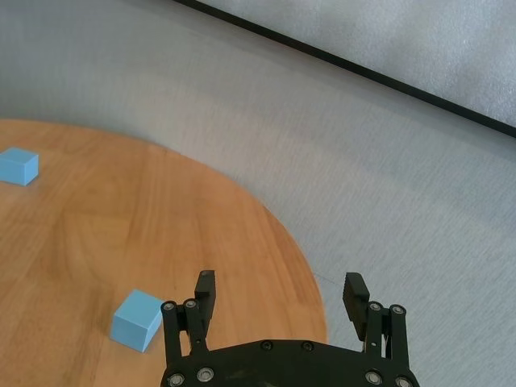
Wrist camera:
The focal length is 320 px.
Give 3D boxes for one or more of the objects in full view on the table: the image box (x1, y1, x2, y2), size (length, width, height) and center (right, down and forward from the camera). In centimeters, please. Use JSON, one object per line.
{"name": "blue cube", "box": [110, 289, 163, 352], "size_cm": [3.3, 2.8, 3.1], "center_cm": [-9.7, 10.7, 25.8]}

